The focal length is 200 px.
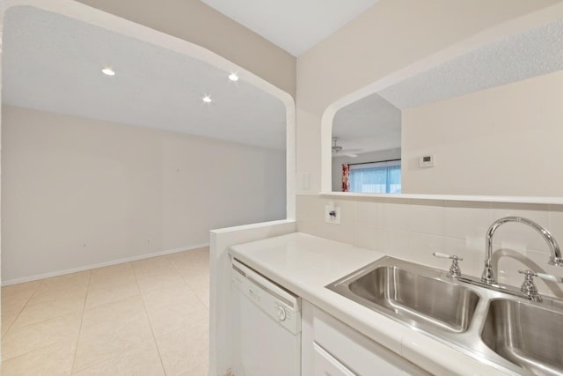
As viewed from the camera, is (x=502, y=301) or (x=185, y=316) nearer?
(x=502, y=301)

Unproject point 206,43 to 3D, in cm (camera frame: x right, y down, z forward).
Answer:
(-46, -89, 125)

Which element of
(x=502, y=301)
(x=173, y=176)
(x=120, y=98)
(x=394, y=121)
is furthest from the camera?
(x=173, y=176)

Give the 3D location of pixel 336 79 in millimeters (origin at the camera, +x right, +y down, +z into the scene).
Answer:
(386, -759, 1423)

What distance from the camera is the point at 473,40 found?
897 millimetres

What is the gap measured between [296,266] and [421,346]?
1.85 feet

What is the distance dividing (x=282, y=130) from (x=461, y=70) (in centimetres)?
279

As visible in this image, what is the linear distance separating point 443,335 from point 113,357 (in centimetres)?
213

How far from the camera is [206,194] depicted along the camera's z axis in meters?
4.43

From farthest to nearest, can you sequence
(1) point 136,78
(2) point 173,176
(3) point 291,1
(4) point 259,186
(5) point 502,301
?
(4) point 259,186
(2) point 173,176
(1) point 136,78
(3) point 291,1
(5) point 502,301

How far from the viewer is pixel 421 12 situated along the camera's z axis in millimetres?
1026

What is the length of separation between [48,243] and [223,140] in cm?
325

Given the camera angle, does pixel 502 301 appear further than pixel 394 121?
No

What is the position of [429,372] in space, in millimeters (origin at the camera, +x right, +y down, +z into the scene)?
(363, 451, 497)

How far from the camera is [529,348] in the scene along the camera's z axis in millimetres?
705

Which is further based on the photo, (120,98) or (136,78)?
(120,98)

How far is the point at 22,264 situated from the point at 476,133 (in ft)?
18.7

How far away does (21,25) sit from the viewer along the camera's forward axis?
1.39 metres

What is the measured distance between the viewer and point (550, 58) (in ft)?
4.21

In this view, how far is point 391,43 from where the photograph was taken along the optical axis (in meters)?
1.14

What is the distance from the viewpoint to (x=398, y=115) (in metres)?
3.00

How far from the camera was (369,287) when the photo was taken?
3.23ft

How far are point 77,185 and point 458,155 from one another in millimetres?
5058
